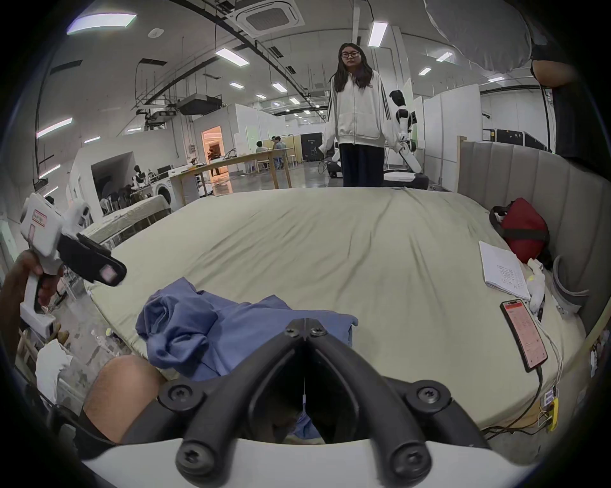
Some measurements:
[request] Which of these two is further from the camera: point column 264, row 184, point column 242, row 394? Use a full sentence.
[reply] Between point column 242, row 394 and point column 264, row 184, the one that lies farther from the camera is point column 264, row 184.
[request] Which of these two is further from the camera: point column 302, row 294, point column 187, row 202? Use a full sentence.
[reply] Between point column 187, row 202 and point column 302, row 294, the one that lies farther from the camera is point column 187, row 202.
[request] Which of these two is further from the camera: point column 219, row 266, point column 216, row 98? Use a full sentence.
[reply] Between point column 216, row 98 and point column 219, row 266, the one that lies farther from the camera is point column 216, row 98.
